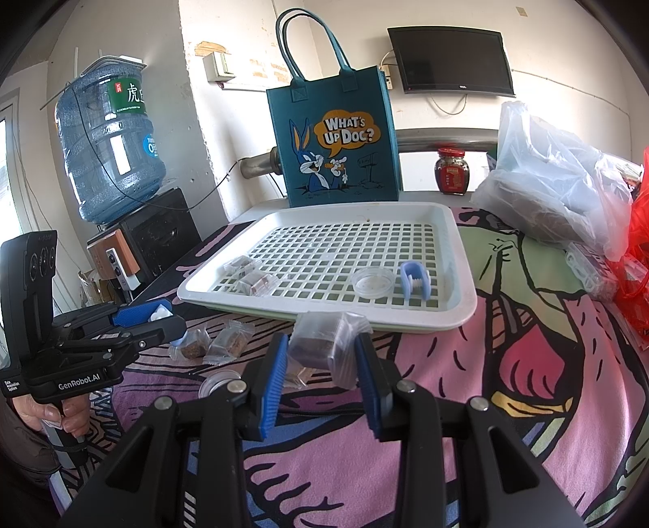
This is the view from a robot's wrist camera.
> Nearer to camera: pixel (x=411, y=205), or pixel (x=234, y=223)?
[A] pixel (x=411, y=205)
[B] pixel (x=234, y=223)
[A]
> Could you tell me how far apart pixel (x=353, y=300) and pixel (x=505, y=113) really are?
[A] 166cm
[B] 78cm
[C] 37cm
[C]
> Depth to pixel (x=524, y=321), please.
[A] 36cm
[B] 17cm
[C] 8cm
[B]
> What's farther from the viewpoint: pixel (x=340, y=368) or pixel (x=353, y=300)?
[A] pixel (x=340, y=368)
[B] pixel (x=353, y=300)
[B]
